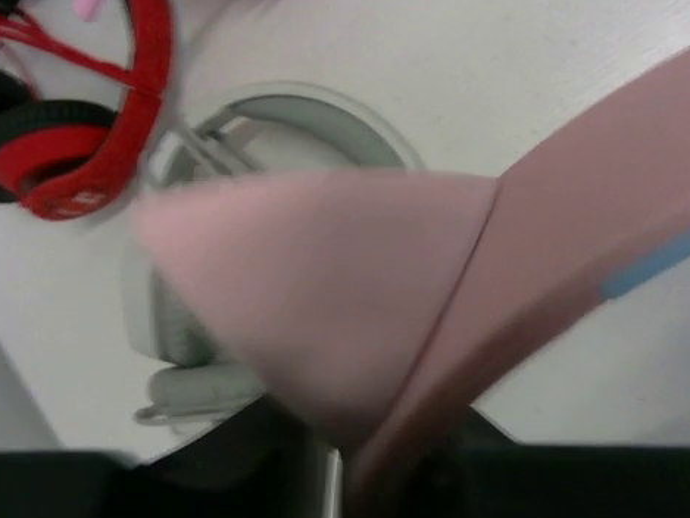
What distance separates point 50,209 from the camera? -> 15.1in
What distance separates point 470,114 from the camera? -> 13.1in
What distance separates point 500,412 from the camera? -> 4.1in
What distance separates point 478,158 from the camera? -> 13.1in
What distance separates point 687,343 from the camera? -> 11.9in
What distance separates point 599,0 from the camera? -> 11.7in
